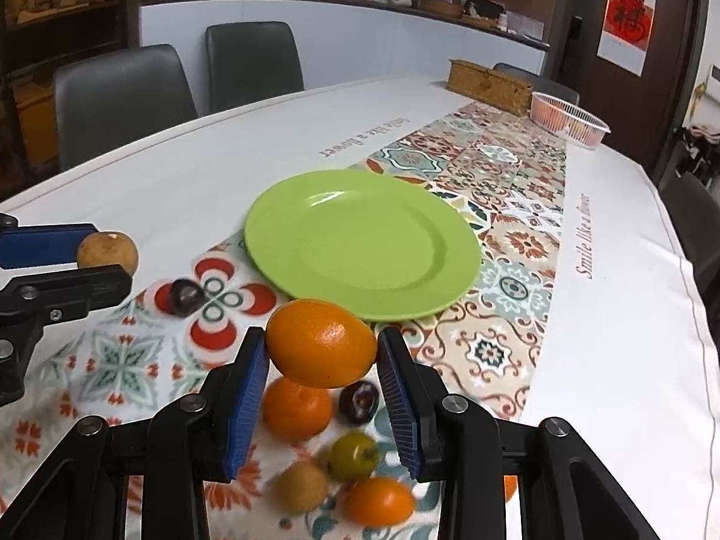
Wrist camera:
### Between the white basket at (564,119) and the oval orange fruit at (380,500), which is nearer the lens? Reply in plain English.
Closer: the oval orange fruit

### For a two-finger grasp, how wide is the round orange at (322,346) (centimeters)? Reply in plain English.
Best guess: 3.6cm.

### Length of the straight line joining the white basket at (564,119) and the woven box at (486,85) (centimeters)? Reply in plain English.
Somewhere around 25.7cm.

### Of the round orange at (322,346) and the green plate at (367,242), which lies nearer to the camera? Reply in plain English.
The round orange.

### Q: distance between the oval orange fruit at (380,500) and the round orange at (322,346) (centimeters)? Reply in plain English.
Close to 10.6cm.

